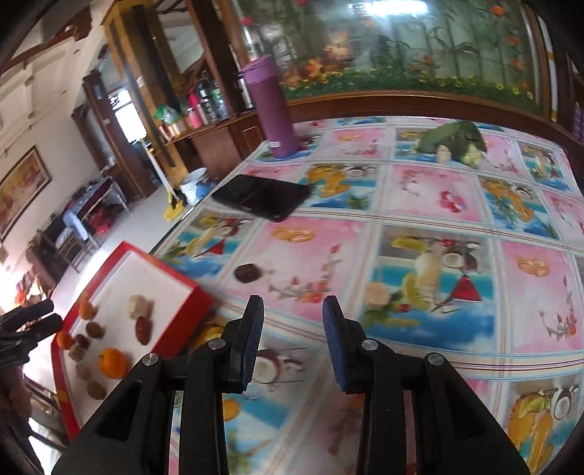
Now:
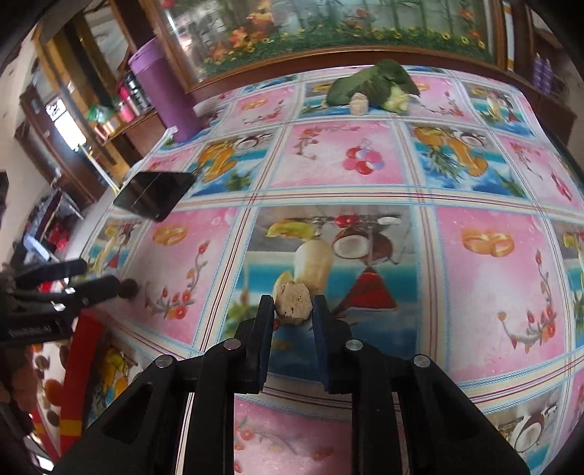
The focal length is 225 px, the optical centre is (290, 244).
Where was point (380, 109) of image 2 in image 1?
[458, 161]
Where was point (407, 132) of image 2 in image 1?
[479, 183]
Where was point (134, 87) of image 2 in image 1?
[205, 96]
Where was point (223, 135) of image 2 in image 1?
[328, 159]
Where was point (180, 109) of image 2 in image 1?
[283, 127]
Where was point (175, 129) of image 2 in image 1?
[277, 144]
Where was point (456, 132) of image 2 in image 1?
[512, 186]
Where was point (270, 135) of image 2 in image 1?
[375, 169]
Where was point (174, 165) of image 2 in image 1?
[280, 176]
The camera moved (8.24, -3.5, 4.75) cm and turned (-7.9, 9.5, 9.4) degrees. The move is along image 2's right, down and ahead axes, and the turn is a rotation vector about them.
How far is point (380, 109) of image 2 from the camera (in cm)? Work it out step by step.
Same point in image 1: (458, 161)
Lens distortion: too large to triangulate
Depth ~ 25.3 cm
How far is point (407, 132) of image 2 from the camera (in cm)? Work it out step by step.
Same point in image 1: (479, 183)
Lens distortion: too large to triangulate
Depth ~ 21.1 cm
